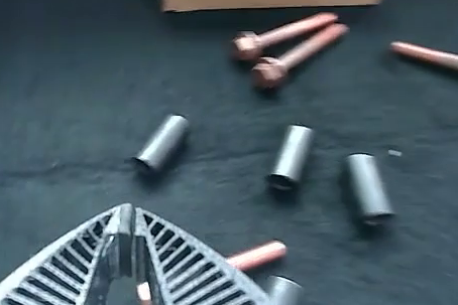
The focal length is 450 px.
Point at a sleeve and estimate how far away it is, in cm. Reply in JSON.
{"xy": [283, 293], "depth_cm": 22.6}
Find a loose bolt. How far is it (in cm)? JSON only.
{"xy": [255, 257], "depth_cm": 23.9}
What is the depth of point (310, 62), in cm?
33.5
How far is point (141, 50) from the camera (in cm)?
36.4
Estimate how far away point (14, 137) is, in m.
0.32
